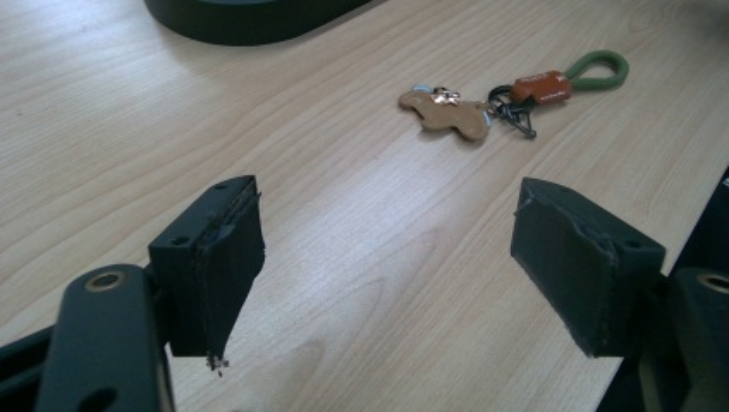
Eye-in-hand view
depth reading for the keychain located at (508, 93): 24.5cm
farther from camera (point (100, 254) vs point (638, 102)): point (638, 102)
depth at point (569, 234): 8.4cm
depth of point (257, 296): 16.4cm
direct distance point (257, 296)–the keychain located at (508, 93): 20.0cm
